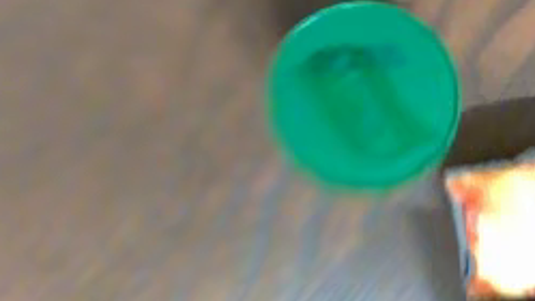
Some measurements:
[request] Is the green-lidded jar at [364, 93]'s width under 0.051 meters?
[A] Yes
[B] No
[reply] [B]
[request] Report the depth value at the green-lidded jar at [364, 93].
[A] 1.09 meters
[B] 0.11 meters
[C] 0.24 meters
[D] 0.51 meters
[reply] [C]
